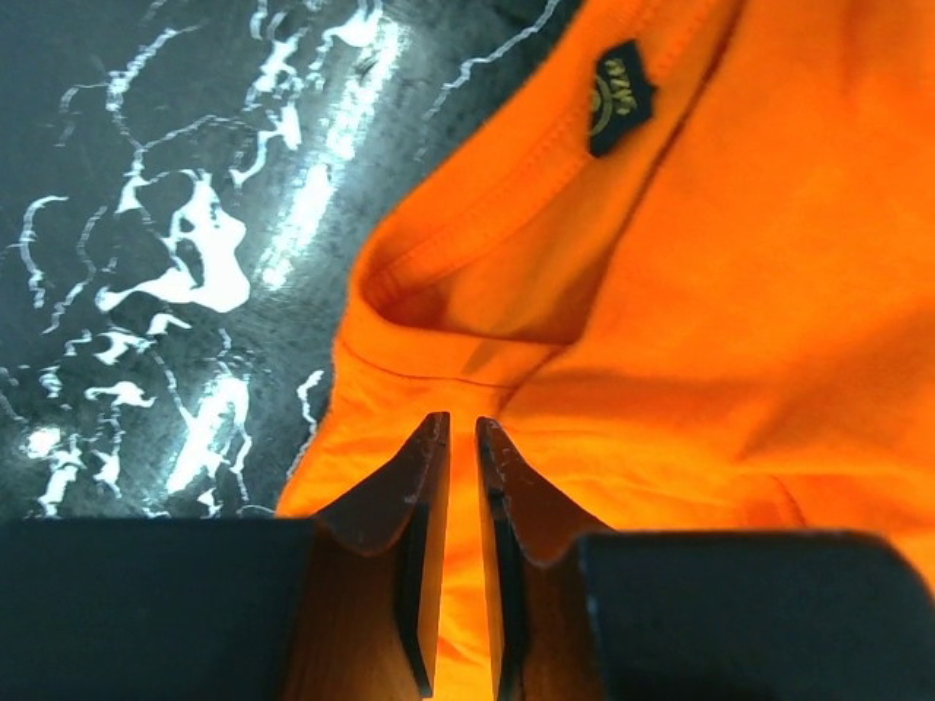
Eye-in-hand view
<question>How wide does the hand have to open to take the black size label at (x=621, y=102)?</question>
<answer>0.5 inches</answer>
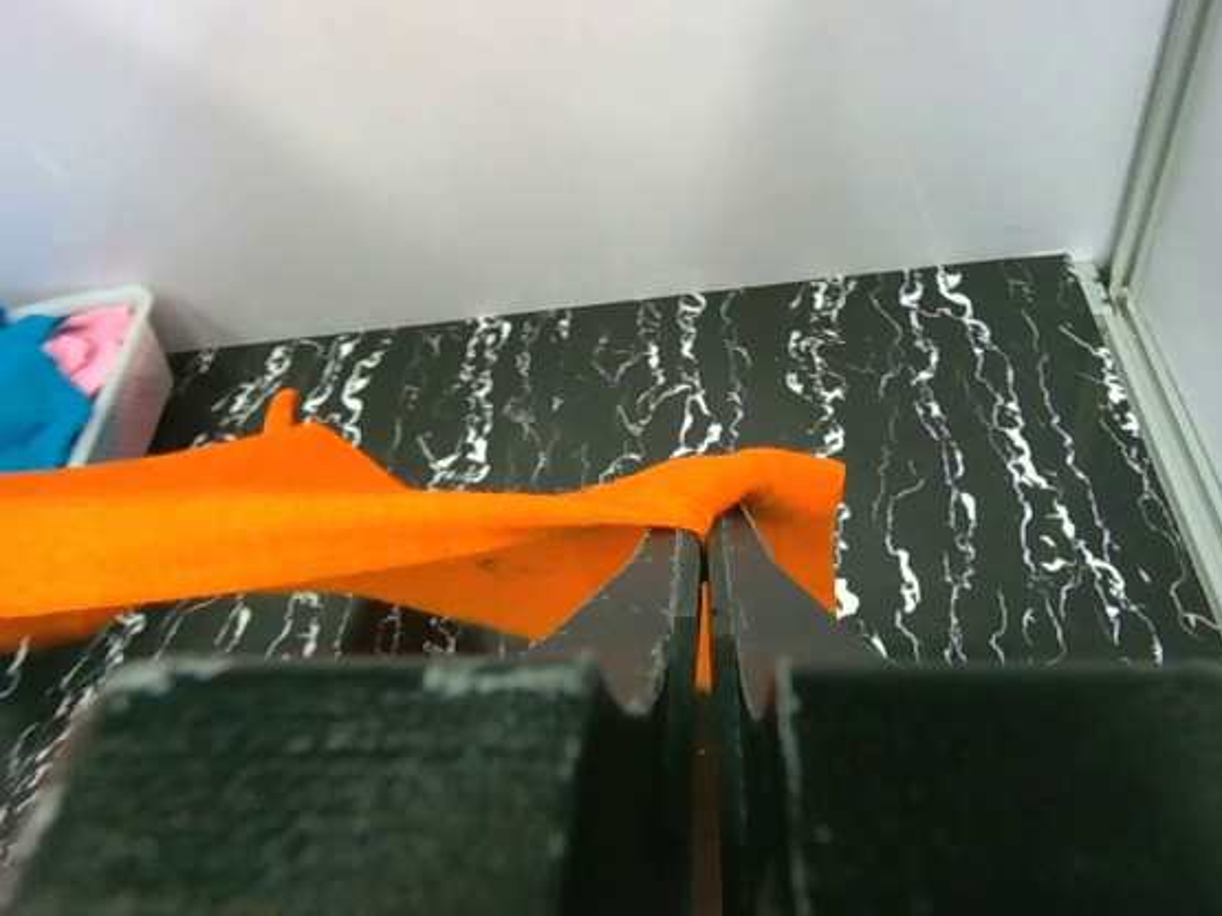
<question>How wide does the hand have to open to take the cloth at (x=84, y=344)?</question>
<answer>3.5 inches</answer>
